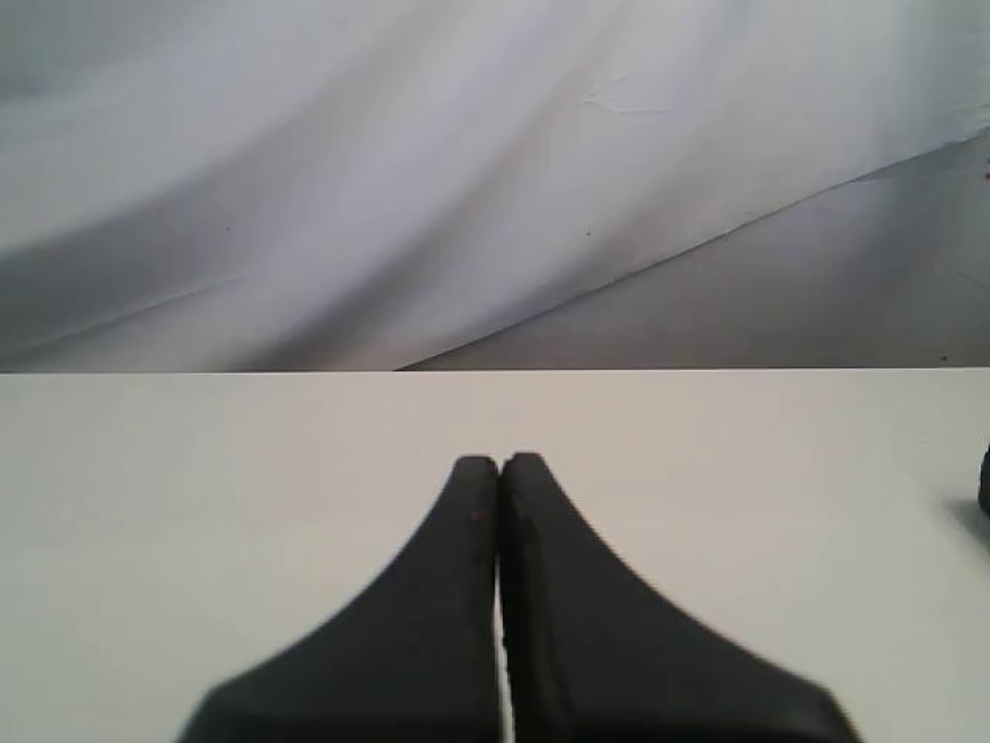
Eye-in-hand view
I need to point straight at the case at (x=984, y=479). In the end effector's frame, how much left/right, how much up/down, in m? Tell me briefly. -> The gripper should go 0.283 metres right and 0.161 metres down.
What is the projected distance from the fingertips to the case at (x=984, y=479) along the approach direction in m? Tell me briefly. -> Looks like 0.288 metres.
